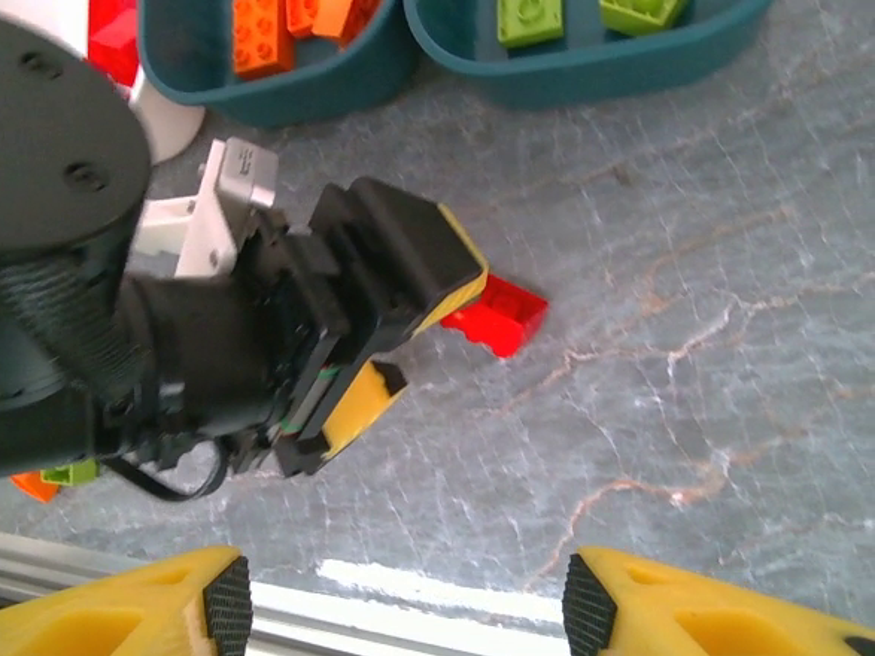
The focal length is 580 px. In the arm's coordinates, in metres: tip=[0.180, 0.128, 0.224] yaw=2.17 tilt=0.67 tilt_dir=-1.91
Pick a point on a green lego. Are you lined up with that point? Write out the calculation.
Green lego: at (544, 26)
Going straight down, the gripper lands at: (591, 452)
Error right in the image: about -0.015 m
Error up in the image: about 0.215 m
Image right, in the arm's axes = (cos(yaw), sin(yaw)) = (cos(2.17), sin(2.17)) = (-0.564, 0.826)
Image up, in the arm's axes = (-sin(yaw), cos(yaw)) = (-0.826, -0.564)
Move = error right * image right + error up * image up = -0.015 * (-0.564, 0.826) + 0.215 * (-0.826, -0.564) = (-0.169, -0.134) m
New position = tip + move = (0.180, 0.128) + (-0.169, -0.134) = (0.011, -0.006) m
Length of the move = sqrt((-0.169)^2 + (-0.134)^2) = 0.216 m
Lined up (within 0.02 m)? 0.216 >= 0.02, so no
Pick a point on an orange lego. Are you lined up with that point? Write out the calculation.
Orange lego: at (333, 26)
Going straight down, the gripper lands at: (591, 452)
Error right in the image: about -0.124 m
Error up in the image: about 0.231 m
Image right, in the arm's axes = (cos(yaw), sin(yaw)) = (cos(2.17), sin(2.17)) = (-0.564, 0.826)
Image up, in the arm's axes = (-sin(yaw), cos(yaw)) = (-0.826, -0.564)
Move = error right * image right + error up * image up = -0.124 * (-0.564, 0.826) + 0.231 * (-0.826, -0.564) = (-0.121, -0.233) m
New position = tip + move = (0.180, 0.128) + (-0.121, -0.233) = (0.059, -0.105) m
Length of the move = sqrt((-0.121)^2 + (-0.233)^2) = 0.263 m
Lined up (within 0.02 m)? 0.263 >= 0.02, so no
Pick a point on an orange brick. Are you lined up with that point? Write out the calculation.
Orange brick: at (264, 51)
Going straight down, the gripper lands at: (591, 452)
Error right in the image: about -0.177 m
Error up in the image: about 0.235 m
Image right, in the arm's axes = (cos(yaw), sin(yaw)) = (cos(2.17), sin(2.17)) = (-0.564, 0.826)
Image up, in the arm's axes = (-sin(yaw), cos(yaw)) = (-0.826, -0.564)
Move = error right * image right + error up * image up = -0.177 * (-0.564, 0.826) + 0.235 * (-0.826, -0.564) = (-0.094, -0.279) m
New position = tip + move = (0.180, 0.128) + (-0.094, -0.279) = (0.086, -0.151) m
Length of the move = sqrt((-0.094)^2 + (-0.279)^2) = 0.294 m
Lined up (within 0.02 m)? 0.294 >= 0.02, so no
